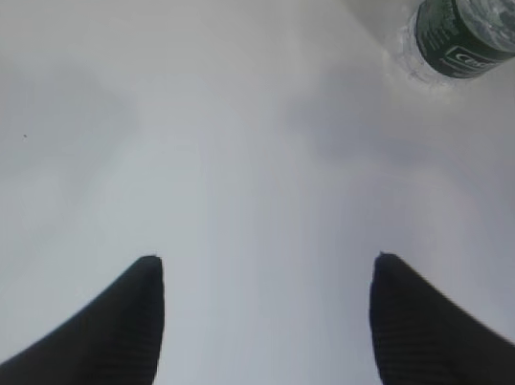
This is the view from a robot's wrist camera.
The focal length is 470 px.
How far sideways must you move the gripper to be aligned with the bottle? I need it in centimeters. Reply in plain English.
Answer:
Looks like 11.1 cm to the right.
I need the approach-axis distance from the fingertips to the bottle. I need it in centimeters. Reply in plain English.
Answer:
13.9 cm from the fingertips.
